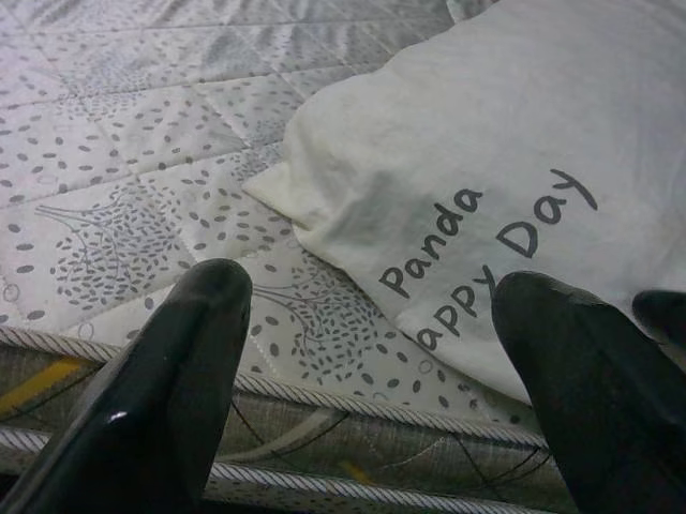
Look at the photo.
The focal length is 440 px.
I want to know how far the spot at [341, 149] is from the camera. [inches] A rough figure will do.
12 inches.
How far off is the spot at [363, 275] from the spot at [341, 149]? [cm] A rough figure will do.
9 centimeters.
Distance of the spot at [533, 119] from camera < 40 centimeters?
Yep.
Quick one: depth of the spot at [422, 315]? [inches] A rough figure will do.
12 inches.
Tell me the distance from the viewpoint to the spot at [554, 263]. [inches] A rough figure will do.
10 inches.
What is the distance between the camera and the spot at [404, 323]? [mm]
307 millimeters.
